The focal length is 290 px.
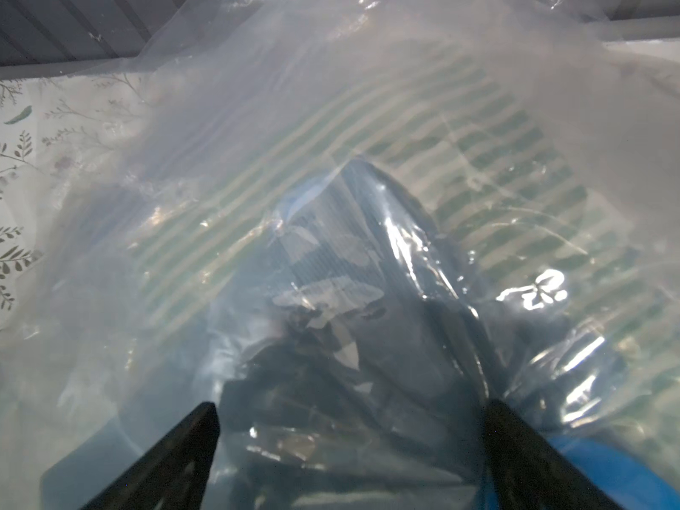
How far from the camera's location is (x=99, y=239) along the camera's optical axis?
7.82 inches

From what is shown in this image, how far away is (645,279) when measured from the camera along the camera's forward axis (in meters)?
0.120

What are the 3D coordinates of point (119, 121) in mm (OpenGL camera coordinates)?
(-178, 101, -236)

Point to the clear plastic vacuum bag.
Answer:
(250, 88)

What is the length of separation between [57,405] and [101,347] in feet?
0.114

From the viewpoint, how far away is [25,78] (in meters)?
0.287

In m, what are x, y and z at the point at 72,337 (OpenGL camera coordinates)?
(-0.161, -0.047, -0.178)

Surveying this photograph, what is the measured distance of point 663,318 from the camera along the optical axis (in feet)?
0.377

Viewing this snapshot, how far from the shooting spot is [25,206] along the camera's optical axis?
22.6cm

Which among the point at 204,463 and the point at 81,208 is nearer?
the point at 204,463

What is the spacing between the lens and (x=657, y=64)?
0.154m

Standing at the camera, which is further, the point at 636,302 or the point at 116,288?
the point at 116,288

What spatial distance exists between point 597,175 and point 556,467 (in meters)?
0.137

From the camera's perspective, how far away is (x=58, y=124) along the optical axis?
25.1 cm

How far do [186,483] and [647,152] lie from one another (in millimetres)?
234

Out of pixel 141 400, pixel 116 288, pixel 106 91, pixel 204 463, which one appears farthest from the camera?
pixel 106 91

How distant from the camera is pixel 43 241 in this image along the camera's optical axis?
0.688 ft

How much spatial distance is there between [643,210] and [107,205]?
0.319 meters
